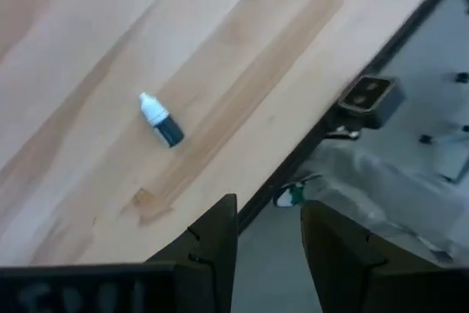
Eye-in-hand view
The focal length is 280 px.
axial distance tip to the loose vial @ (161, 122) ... 12.9 cm
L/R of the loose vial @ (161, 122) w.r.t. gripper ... Left
